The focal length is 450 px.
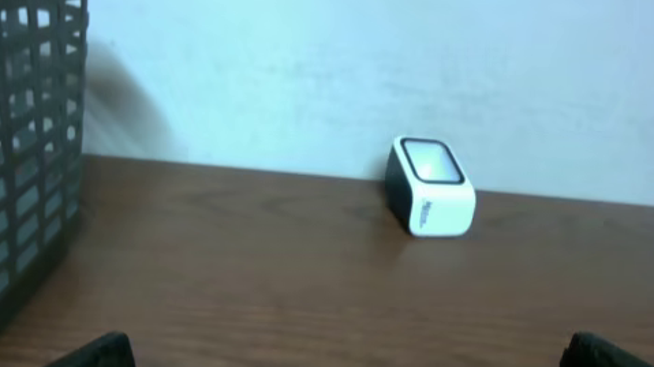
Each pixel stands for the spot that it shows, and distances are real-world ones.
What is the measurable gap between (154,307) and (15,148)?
0.160m

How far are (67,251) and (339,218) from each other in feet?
0.944

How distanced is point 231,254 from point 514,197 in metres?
0.469

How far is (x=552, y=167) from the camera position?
0.702 meters

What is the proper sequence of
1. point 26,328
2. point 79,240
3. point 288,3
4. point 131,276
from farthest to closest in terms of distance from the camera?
point 288,3 → point 79,240 → point 131,276 → point 26,328

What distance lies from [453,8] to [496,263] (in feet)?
1.058

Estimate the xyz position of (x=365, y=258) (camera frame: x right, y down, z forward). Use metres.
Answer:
(0.042, 0.082, 0.478)

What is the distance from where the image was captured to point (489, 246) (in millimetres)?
545

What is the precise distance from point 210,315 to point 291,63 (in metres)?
0.333

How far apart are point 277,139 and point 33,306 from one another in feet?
1.140

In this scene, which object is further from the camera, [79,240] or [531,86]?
[531,86]

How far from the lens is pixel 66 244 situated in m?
0.412

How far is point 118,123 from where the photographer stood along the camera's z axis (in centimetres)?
57.3

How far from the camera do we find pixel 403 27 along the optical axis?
567mm

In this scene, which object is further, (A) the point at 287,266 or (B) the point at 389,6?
(B) the point at 389,6

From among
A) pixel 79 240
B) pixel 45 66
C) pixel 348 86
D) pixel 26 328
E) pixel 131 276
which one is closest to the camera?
pixel 45 66

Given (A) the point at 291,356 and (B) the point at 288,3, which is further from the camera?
(B) the point at 288,3

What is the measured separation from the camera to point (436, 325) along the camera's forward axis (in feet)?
1.313

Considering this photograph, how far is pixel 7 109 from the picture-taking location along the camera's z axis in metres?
0.268

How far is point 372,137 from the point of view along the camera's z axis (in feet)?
2.072

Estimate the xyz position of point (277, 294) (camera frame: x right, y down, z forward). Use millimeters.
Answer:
(-45, 102, 407)

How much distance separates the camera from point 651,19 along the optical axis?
23.87 inches

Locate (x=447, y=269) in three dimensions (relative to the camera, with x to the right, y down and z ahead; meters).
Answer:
(0.133, 0.095, 0.483)
